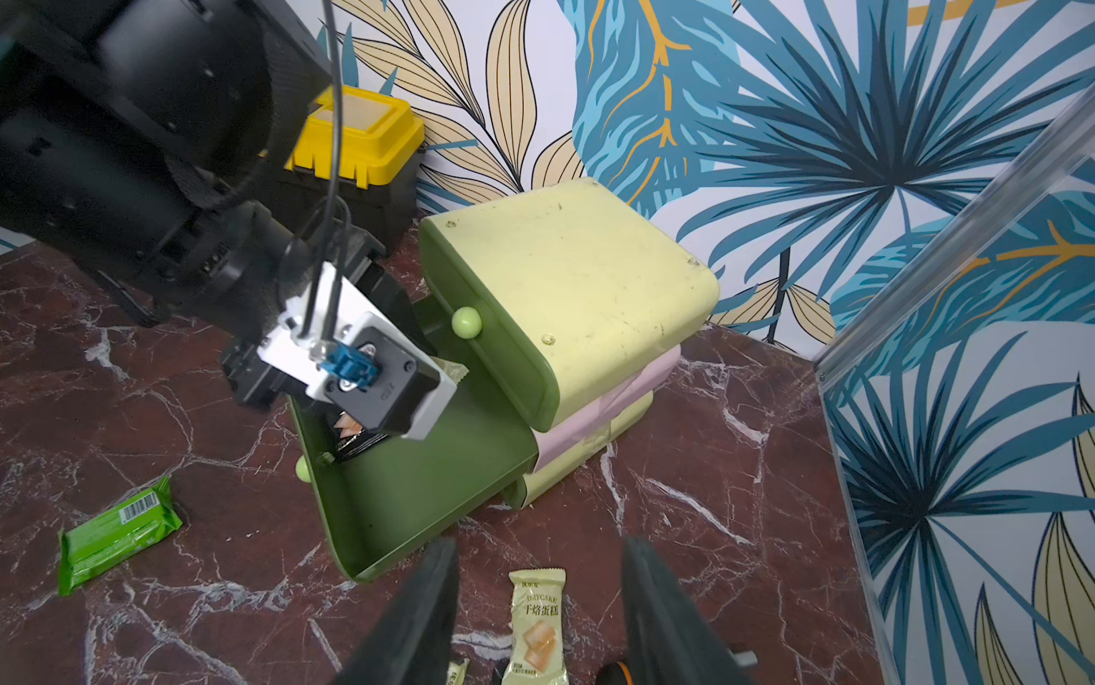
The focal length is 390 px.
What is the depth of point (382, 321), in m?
0.17
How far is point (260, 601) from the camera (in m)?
0.32
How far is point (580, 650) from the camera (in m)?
0.34
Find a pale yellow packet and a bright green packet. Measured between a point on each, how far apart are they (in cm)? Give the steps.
Pale yellow packet: at (534, 597), depth ≈ 34.8 cm
Bright green packet: at (104, 540), depth ≈ 31.7 cm
Difference in the image plane ≈ 36.0 cm
Depth difference = 34.8 - 31.7 = 3.1 cm
Distance = √(difference in the image plane² + depth difference²) = √(36.0² + 3.1²) = 36.1 cm
